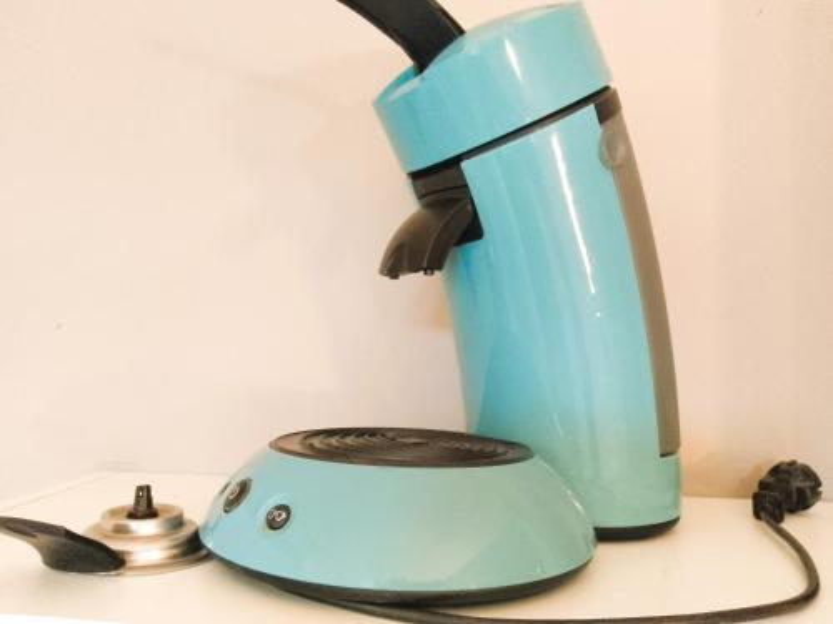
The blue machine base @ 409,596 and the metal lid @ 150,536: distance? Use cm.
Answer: About 15 cm.
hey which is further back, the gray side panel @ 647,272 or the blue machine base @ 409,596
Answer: The gray side panel.
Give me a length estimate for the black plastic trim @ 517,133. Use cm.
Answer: About 12 cm.
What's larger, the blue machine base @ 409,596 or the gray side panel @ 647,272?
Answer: The gray side panel.
